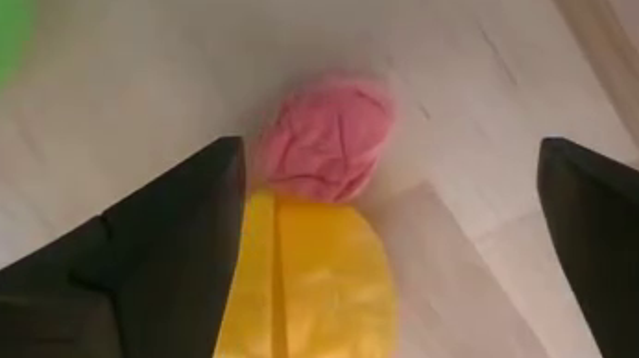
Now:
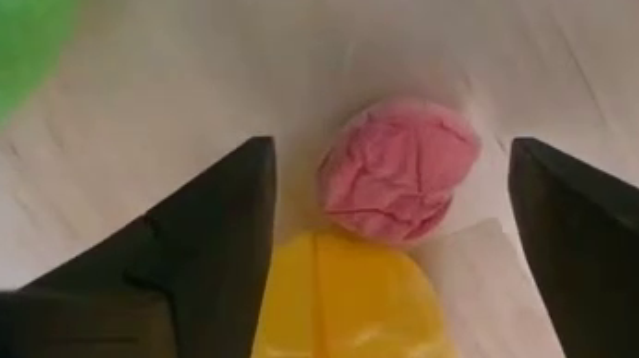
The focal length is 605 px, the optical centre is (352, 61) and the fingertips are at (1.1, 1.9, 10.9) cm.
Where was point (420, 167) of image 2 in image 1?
[343, 133]
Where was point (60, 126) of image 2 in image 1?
[23, 117]
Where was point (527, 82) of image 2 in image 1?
[442, 55]
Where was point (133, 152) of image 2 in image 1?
[94, 138]
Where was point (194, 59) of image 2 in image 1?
[143, 52]
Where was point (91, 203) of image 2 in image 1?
[58, 189]
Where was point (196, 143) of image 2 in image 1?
[150, 127]
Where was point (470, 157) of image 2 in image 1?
[387, 121]
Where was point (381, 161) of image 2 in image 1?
[307, 130]
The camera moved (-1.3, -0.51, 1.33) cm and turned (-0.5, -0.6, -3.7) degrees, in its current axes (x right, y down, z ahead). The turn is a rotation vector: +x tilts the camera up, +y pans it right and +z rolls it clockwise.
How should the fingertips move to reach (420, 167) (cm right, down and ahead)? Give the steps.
In image 1: (343, 133)
Lens distortion: small
Corrected for the turn = (343, 133) rotated by (0.5, 0.6, 3.7) degrees = (345, 127)
Disparity in x = 345 - 420 = -75 px
Pixels from centre = 345 - 352 = -7 px
Depth = (focal length * move right - pixels from centre * move ahead) / disparity = (605 * (-1.3) - (-7) * 1.33) / (-75) = (-786.5 - (-9.31)) / (-75) = -777.19 / (-75) = 10.4 cm
Right of the camera = (x - centre x) * depth / focal length = (420 - 352) * 10.4 / 605 = 1.2 cm
Down from the camera = (y - centre y) * depth / focal length = (167 - 61) * 10.4 / 605 = 1.8 cm
From the fingertips = (right, down, depth) - fingertips = (1.2, 1.8, 10.4) - (1.1, 1.9, 10.9) = (0.1, -0.1, -0.5) cm
Is that point where the fingertips would close? yes
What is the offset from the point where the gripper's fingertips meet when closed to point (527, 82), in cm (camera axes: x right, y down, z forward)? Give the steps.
In image 1: (442, 55)
Lens distortion: small
Corrected for the turn = (442, 55) rotated by (0.5, 0.6, 3.7) degrees = (449, 56)
Disparity in x = 449 - 527 = -78 px
Pixels from centre = 449 - 352 = 97 px
Depth = (focal length * move right - pixels from centre * move ahead) / disparity = (605 * (-1.3) - 97 * 1.33) / (-78) = (-786.5 - 129.01) / (-78) = -915.51 / (-78) = 11.7 cm
Right of the camera = (x - centre x) * depth / focal length = (527 - 352) * 11.7 / 605 = 3.4 cm
Down from the camera = (y - centre y) * depth / focal length = (82 - 61) * 11.7 / 605 = 0.4 cm
From the fingertips = (right, down, depth) - fingertips = (3.4, 0.4, 11.7) - (1.1, 1.9, 10.9) = (2.3, -1.5, 0.8) cm
Is that point where the fingertips would close? maybe
